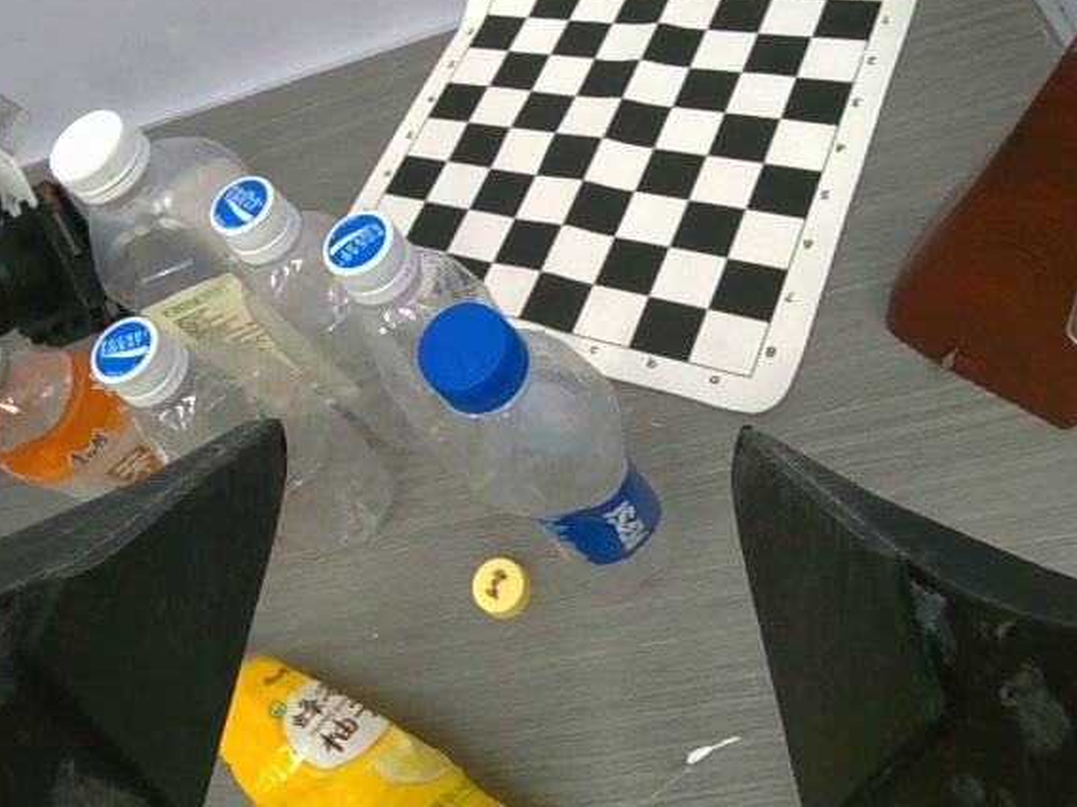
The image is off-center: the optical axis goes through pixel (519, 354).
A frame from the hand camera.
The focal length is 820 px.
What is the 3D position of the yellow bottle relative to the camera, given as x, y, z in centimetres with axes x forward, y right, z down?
(38.0, -9.4, 18.6)
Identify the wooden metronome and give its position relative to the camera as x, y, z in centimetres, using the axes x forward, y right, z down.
(35.8, 22.3, -2.4)
